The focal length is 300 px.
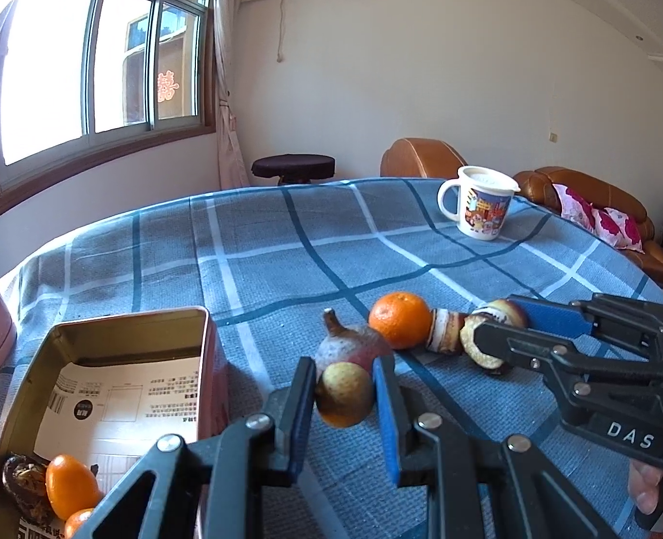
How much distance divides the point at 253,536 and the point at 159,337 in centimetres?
18.2

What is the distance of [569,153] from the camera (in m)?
2.030

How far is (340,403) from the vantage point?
10.4 cm

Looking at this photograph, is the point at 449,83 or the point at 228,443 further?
the point at 449,83

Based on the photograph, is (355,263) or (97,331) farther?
(355,263)

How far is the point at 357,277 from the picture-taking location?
30.7 cm

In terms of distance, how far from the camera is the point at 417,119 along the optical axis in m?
2.134

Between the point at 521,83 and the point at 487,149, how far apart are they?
0.752 m

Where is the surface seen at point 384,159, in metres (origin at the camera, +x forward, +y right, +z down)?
(1.960, 0.366, -0.778)

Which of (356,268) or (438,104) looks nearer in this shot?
(356,268)

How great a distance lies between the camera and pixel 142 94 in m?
1.238

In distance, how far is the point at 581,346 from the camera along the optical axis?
0.206m

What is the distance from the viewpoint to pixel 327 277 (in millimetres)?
304

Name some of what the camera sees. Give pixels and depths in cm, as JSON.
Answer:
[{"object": "open tin", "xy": [110, 332], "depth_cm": 17.2}, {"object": "small yellow fruit", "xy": [343, 395], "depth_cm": 10.5}, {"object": "table", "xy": [265, 268], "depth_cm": 31.0}]

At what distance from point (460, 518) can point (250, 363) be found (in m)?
0.182

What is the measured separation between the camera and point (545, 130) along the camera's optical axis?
1972 mm

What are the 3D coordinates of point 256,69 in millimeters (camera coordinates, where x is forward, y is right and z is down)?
(2007, -641, -1675)

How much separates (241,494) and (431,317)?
18.5 cm
